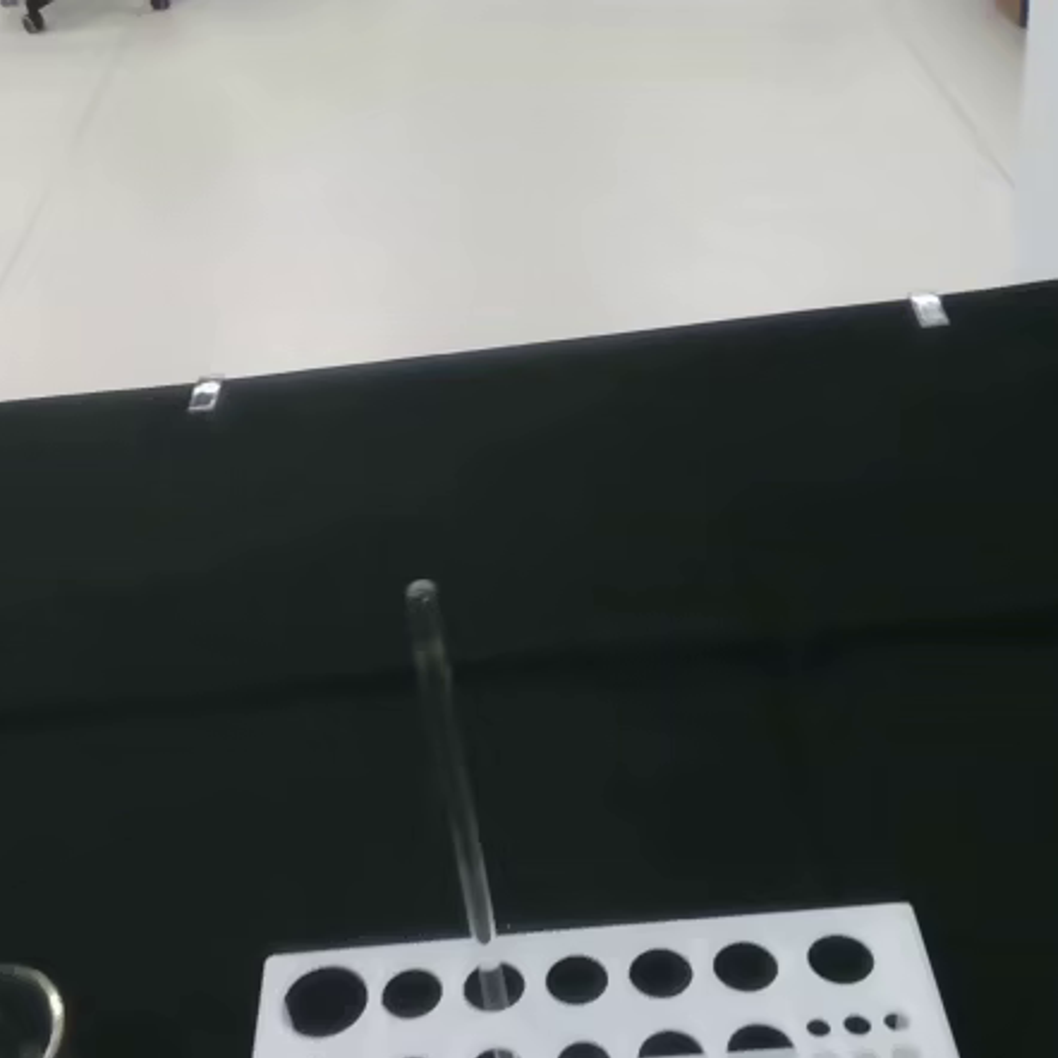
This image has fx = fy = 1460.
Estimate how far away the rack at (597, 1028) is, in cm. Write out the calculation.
Real span ≈ 22.8 cm
Opposite edges: (257, 1025), (949, 1025)
Span in pixels = 949 - 257 = 692 px
Depth = focal length · real span / span in pixels = 1460 · 22.8 / 692 = 48.1 cm
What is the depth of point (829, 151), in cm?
286.2
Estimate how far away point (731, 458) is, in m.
0.89
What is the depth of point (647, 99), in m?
3.19
